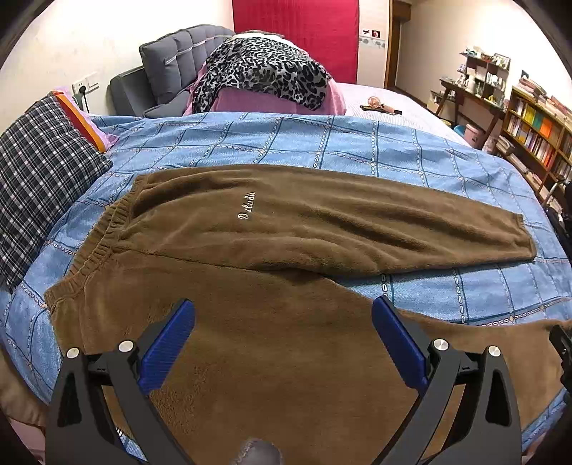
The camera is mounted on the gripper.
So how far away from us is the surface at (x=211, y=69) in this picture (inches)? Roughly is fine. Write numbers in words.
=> thirty-eight inches
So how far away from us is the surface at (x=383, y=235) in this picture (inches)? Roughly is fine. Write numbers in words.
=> twelve inches
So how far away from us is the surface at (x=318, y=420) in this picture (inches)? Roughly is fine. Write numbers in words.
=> five inches
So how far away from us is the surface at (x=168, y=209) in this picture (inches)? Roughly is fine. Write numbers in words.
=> thirteen inches
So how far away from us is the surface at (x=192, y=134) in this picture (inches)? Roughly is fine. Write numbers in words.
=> twenty inches
